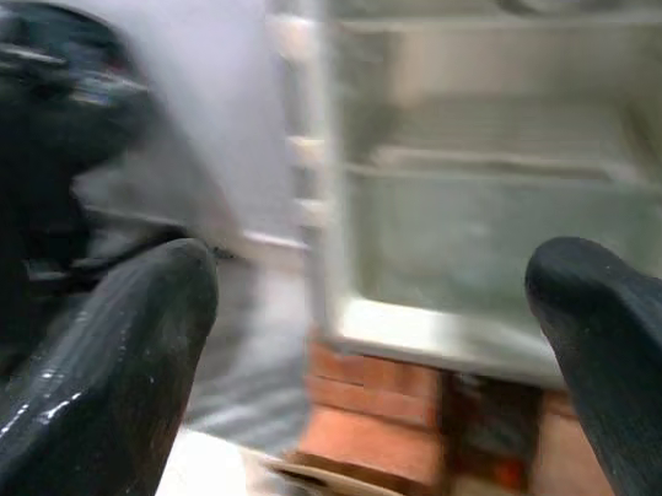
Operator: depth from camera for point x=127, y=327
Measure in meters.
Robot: 0.067 m
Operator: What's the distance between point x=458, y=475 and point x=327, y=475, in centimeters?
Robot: 21.2 cm
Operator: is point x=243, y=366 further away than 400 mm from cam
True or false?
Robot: True
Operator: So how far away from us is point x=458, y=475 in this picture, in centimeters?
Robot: 79.2 cm
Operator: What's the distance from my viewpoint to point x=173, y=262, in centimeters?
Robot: 8.5 cm
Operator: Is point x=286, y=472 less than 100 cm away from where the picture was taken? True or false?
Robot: True
